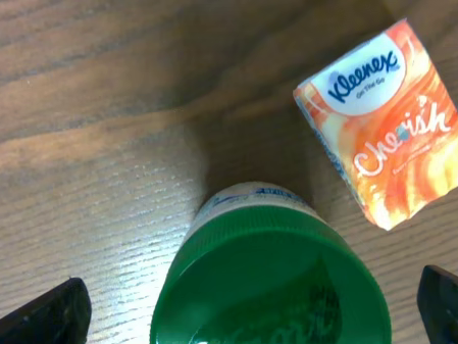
the packet near (374, 103) camera distance: 0.13 m
the packet near (374, 103) est. width: 0.05 m
